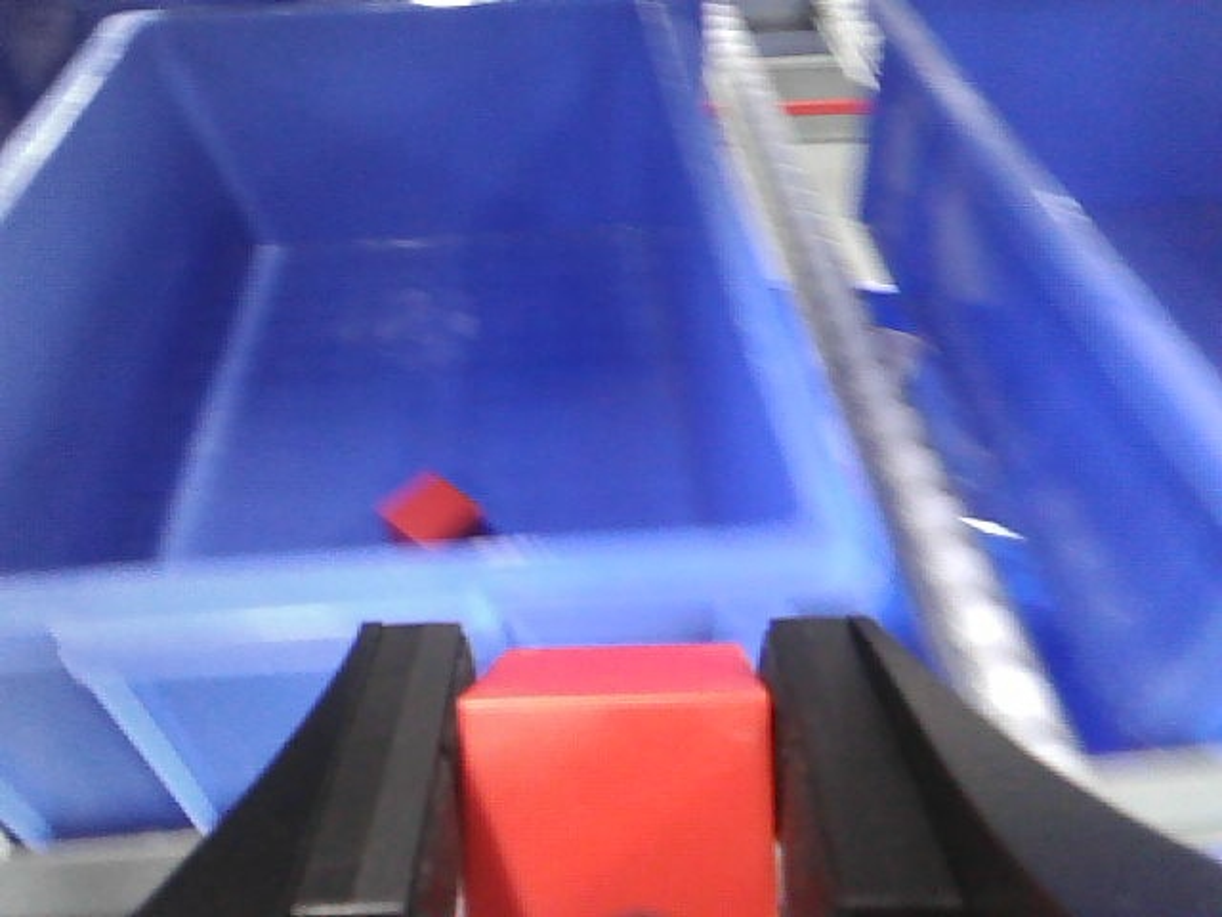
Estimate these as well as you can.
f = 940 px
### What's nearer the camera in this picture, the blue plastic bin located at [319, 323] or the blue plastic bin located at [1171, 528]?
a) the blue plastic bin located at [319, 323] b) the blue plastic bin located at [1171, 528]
b

